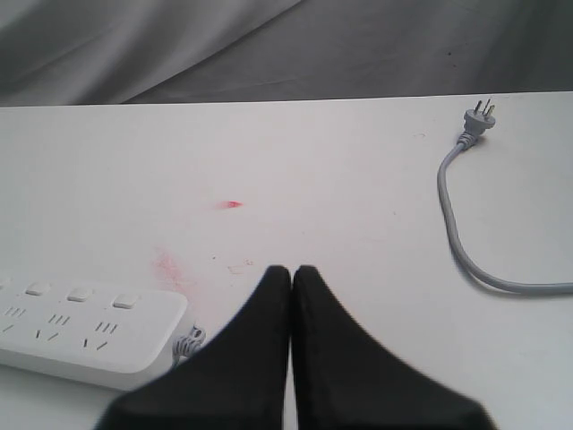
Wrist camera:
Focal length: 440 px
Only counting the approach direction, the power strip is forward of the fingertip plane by 0.162 meters.
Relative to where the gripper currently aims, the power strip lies 0.141 meters left and 0.126 meters down.
